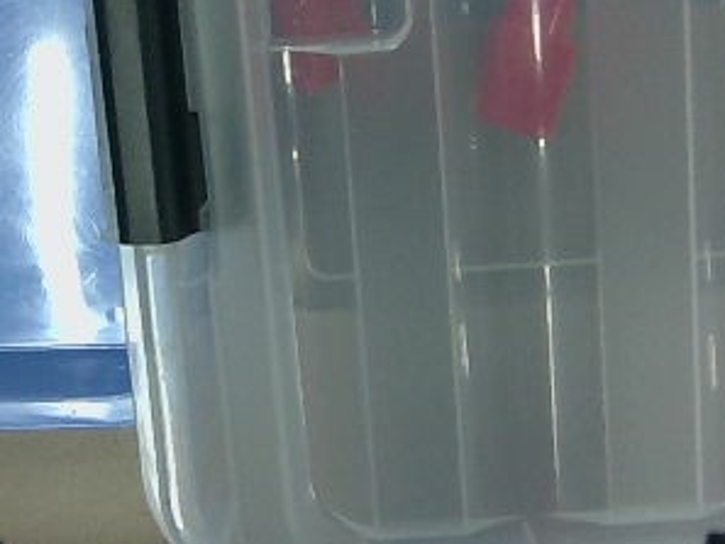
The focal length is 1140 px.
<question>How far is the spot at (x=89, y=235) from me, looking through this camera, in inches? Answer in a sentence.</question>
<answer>The distance from the camera to the spot at (x=89, y=235) is 18.3 inches.</answer>
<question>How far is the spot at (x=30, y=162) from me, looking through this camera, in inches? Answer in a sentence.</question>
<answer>The distance from the camera to the spot at (x=30, y=162) is 17.9 inches.</answer>
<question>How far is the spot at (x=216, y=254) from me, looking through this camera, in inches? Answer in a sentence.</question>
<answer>The distance from the camera to the spot at (x=216, y=254) is 11.3 inches.</answer>
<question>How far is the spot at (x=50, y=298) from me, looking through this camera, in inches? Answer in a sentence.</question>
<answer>The distance from the camera to the spot at (x=50, y=298) is 18.6 inches.</answer>
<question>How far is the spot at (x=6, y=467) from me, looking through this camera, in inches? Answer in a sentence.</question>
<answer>The distance from the camera to the spot at (x=6, y=467) is 19.7 inches.</answer>
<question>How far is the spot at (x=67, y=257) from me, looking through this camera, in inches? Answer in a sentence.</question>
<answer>The distance from the camera to the spot at (x=67, y=257) is 18.4 inches.</answer>
